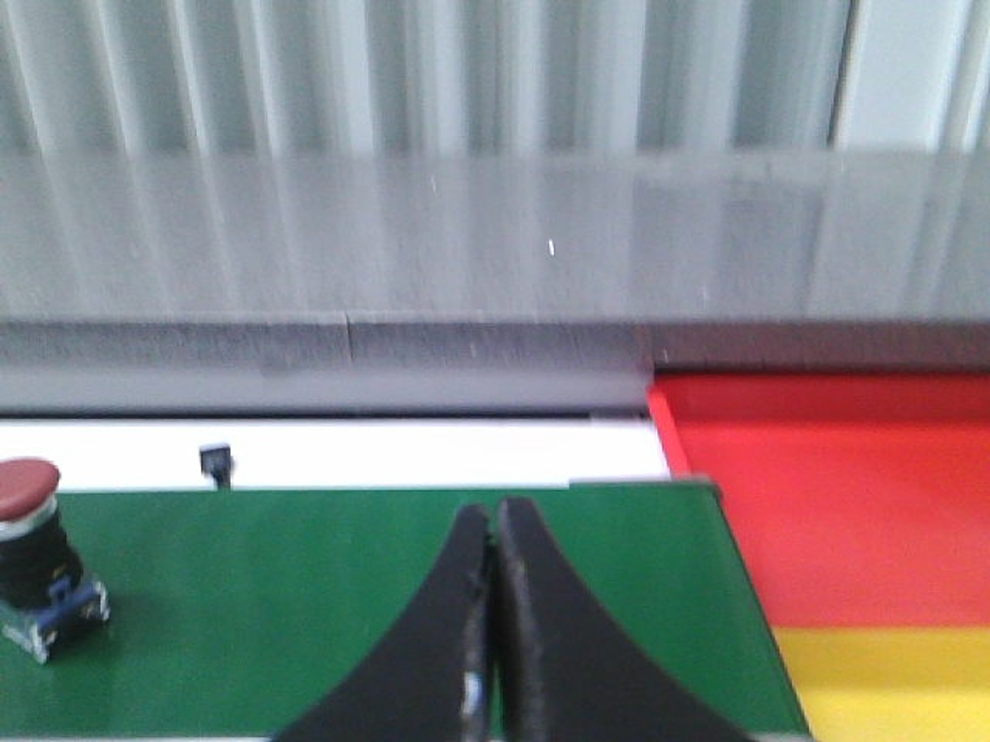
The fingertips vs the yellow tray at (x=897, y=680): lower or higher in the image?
Higher
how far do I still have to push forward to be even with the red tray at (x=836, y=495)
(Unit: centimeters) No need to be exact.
Approximately 33 centimeters
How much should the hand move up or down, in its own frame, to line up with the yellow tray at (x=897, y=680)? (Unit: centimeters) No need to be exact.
Down: 20 centimeters
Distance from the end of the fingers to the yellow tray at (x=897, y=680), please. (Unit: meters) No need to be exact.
Approximately 0.33 meters
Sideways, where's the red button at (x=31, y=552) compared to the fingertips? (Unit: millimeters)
Left: 176 millimeters
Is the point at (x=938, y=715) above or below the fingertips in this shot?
Below
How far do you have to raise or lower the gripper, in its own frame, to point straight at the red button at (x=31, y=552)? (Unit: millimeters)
Down: 101 millimeters
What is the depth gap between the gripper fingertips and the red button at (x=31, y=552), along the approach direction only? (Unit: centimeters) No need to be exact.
Approximately 14 centimeters
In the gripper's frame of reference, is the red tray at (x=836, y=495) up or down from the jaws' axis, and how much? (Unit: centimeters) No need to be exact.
Down: 19 centimeters
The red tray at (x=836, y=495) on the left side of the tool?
Nope
